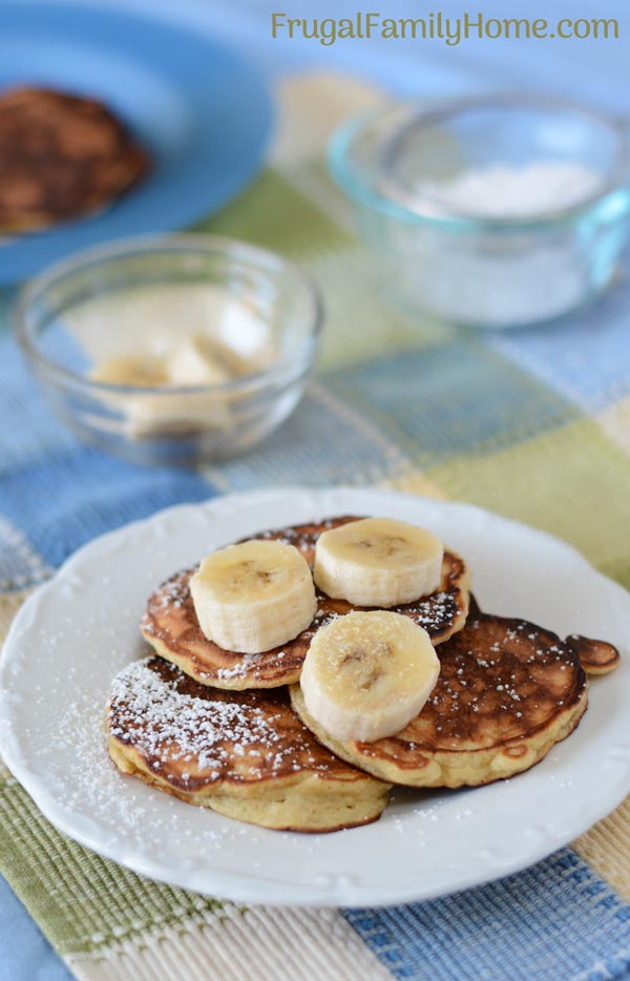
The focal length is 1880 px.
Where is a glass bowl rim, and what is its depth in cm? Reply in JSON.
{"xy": [166, 247], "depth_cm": 63.5}
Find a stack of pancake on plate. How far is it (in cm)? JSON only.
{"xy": [292, 752], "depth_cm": 41.6}
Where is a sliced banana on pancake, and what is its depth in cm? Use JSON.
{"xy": [369, 674], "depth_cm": 41.8}
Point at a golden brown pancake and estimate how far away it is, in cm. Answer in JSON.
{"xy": [286, 659], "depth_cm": 43.0}
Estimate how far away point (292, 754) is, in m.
0.415
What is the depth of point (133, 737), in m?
0.426
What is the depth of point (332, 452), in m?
0.587
